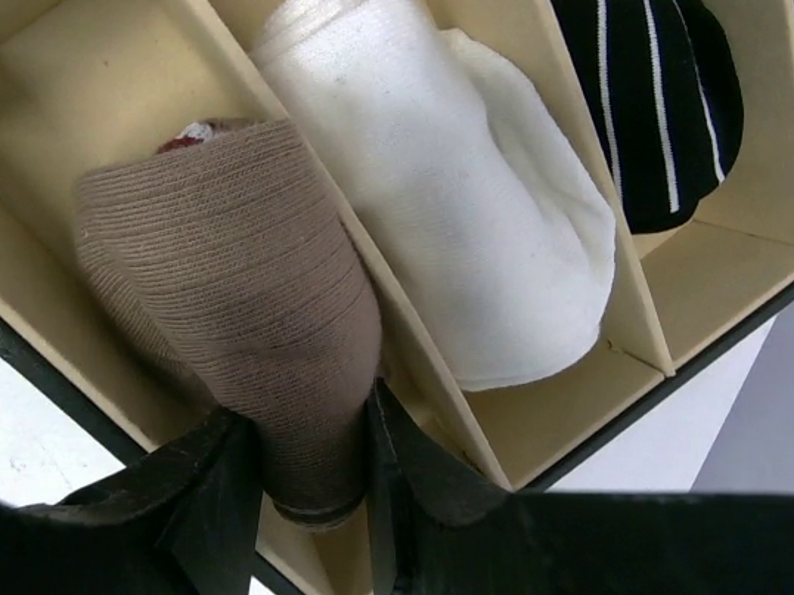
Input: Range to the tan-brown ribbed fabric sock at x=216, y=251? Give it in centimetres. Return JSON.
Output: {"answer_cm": 11}
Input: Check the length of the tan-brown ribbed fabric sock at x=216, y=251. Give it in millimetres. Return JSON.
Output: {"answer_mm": 85}
